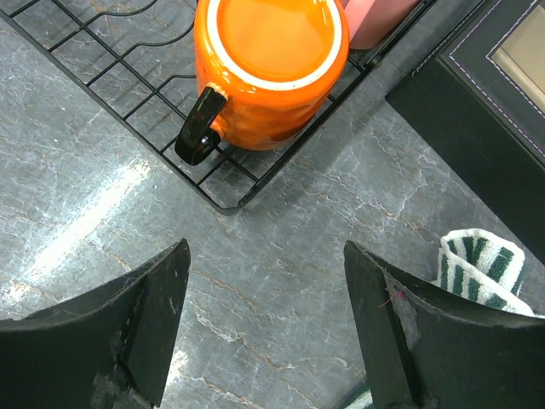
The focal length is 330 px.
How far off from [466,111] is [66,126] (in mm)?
299

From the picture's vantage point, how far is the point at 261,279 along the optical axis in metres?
0.265

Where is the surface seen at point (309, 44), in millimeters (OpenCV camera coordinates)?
(20, -84, 173)

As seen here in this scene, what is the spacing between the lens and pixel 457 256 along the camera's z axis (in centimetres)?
22.9

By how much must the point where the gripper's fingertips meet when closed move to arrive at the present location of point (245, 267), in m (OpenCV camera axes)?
(-0.018, 0.028, 0.116)

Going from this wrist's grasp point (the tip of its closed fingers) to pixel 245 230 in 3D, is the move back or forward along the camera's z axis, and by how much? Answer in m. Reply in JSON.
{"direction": "forward", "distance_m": 0.119}

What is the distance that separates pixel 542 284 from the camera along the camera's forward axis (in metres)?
0.299

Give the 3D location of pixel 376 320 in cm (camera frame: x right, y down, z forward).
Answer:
(3.4, 3.7, 10.7)

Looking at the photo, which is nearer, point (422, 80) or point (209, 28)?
point (209, 28)

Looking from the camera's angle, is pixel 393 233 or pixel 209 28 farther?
pixel 393 233

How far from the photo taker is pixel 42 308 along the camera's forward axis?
0.242 meters

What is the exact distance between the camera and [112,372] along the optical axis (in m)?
0.077

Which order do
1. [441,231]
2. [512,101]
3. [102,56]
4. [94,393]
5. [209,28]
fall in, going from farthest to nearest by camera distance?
[441,231]
[102,56]
[512,101]
[209,28]
[94,393]

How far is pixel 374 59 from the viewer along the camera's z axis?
230 millimetres

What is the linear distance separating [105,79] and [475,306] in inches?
11.32

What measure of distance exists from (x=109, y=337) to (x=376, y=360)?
81 mm

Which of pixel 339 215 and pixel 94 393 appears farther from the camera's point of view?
pixel 339 215

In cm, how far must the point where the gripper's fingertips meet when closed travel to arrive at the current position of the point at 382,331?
6.2

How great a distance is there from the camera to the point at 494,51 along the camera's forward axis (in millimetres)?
224

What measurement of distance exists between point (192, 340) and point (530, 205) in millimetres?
283

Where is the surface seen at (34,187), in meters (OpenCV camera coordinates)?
(-0.179, -0.014, 0.249)

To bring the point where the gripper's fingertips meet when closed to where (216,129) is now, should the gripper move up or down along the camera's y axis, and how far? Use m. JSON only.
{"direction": "up", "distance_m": 0.067}

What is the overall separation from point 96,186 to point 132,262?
65mm

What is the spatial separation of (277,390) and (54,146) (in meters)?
0.256

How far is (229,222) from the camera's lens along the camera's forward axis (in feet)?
0.876

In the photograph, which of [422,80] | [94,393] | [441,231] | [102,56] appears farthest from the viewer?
[441,231]

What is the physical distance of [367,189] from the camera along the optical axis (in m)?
0.285
